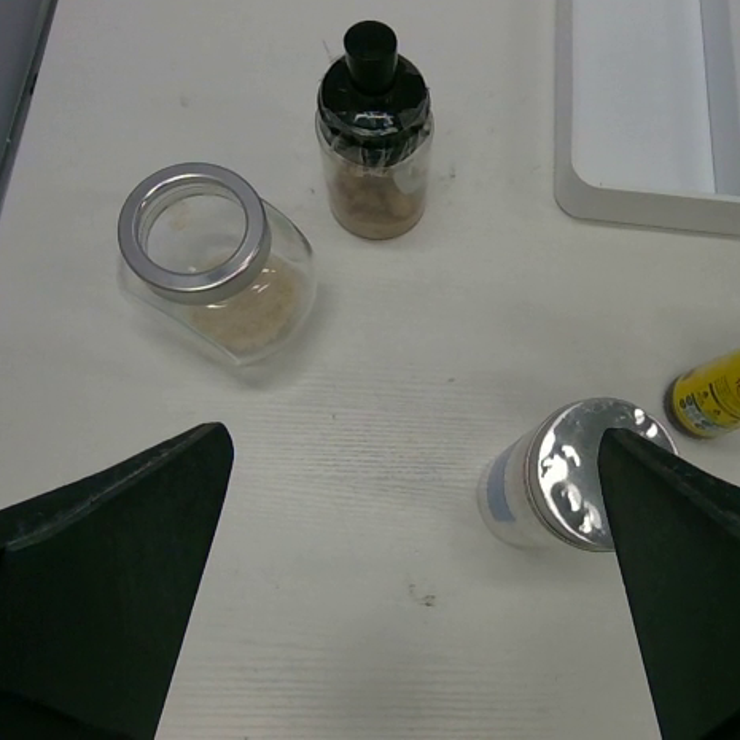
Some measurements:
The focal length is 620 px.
How wide must the gripper open to fit around the black-capped jar at 374,151 in centimeters? Just the number.
6.0
closer one? the black-capped jar at 374,151 / the silver-lidded bottle at 568,489
silver-lidded bottle
